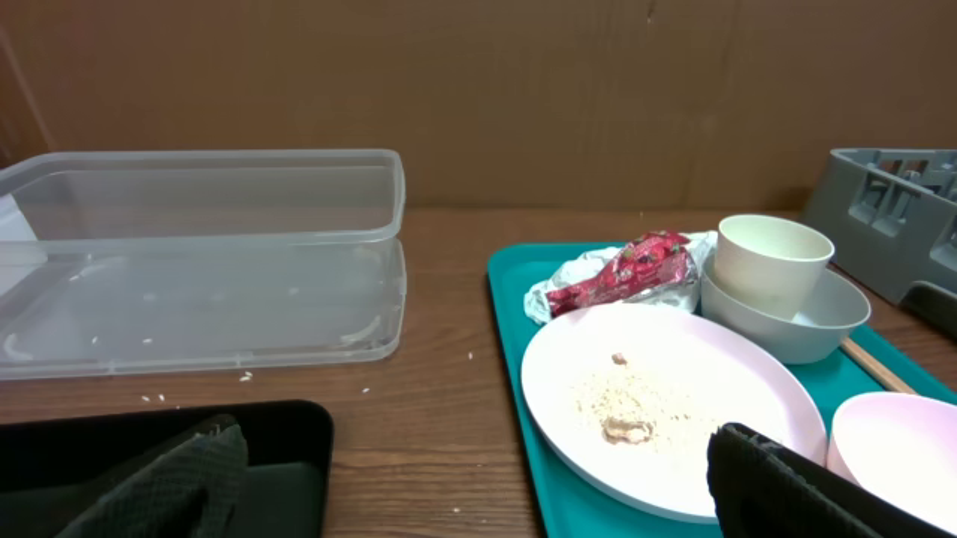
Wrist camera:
[INFO] vertical error from the gripper axis to the teal tray @ (583, 513), wrist view: 16.2 centimeters down.
[INFO] the black tray @ (57, 453) in-plane end effector correction: 22.2 centimeters to the left, then 12.6 centimeters down.
[INFO] the plate @ (709, 363) camera distance: 35.7 centimeters.
[INFO] forward distance from the fingertips along the gripper's axis to the teal tray @ (583, 513): 10.7 centimeters.
[INFO] fingertip distance (the grey-white bowl @ (802, 338)): 34.7 centimeters.
[INFO] end effector advance needed to reach the black tray @ (57, 453): 11.4 centimeters.
[INFO] left/right shift for the teal tray @ (583, 513): 5.7 centimeters to the right.
[INFO] sideways move to the plate @ (709, 363): 17.0 centimeters to the right.
